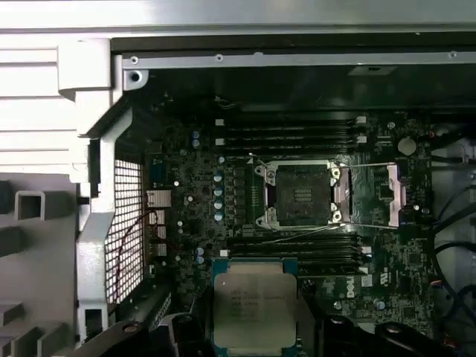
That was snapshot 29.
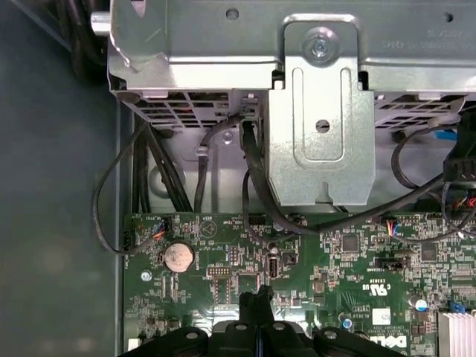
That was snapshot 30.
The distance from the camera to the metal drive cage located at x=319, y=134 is 5.2 inches.
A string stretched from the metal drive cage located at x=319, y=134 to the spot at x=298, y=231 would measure 2.6 inches.
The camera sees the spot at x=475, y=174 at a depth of 6.0 inches.
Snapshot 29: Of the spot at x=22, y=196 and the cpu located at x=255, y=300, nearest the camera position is the cpu located at x=255, y=300.
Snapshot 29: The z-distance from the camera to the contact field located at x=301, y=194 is 12.5 inches.
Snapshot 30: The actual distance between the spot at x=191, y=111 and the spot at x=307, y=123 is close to 2.9 inches.
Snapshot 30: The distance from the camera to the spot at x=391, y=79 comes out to 5.3 inches.
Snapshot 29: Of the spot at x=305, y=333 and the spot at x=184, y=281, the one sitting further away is the spot at x=184, y=281.
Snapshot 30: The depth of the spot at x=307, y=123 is 5.2 inches.
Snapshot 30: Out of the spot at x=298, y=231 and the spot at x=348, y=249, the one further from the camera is the spot at x=348, y=249.
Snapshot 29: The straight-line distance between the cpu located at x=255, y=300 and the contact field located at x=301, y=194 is 7.3 inches.
